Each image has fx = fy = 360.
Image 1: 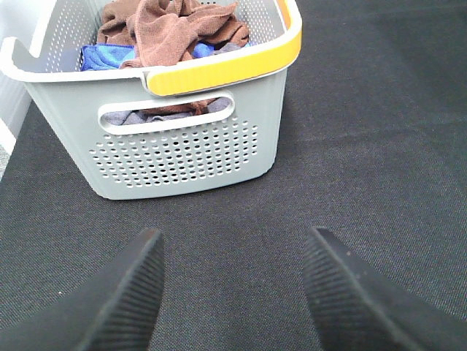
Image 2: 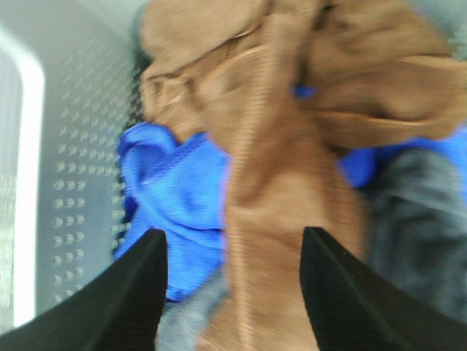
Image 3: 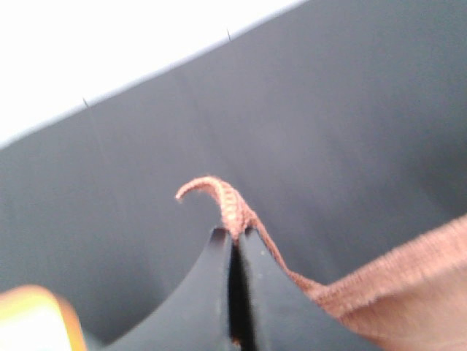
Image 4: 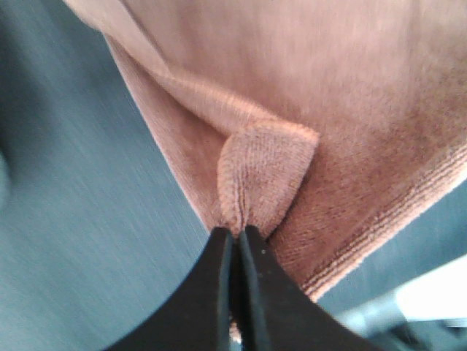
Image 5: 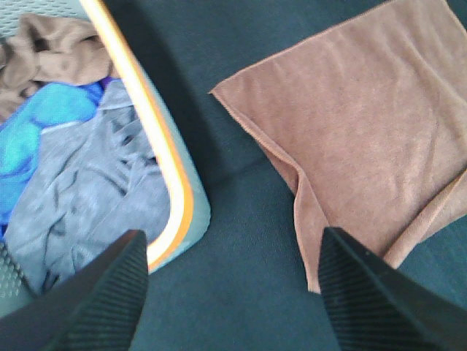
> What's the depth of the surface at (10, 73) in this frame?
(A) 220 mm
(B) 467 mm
(B) 467 mm
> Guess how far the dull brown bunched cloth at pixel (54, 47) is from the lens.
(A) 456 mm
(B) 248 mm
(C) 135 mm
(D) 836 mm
(A) 456 mm
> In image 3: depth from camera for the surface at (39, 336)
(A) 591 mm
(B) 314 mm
(B) 314 mm
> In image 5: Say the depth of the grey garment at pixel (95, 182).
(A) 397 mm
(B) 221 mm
(A) 397 mm
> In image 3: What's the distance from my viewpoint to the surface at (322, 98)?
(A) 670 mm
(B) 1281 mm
(A) 670 mm
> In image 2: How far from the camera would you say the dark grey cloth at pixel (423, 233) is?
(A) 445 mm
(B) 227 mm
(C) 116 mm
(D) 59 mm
(B) 227 mm
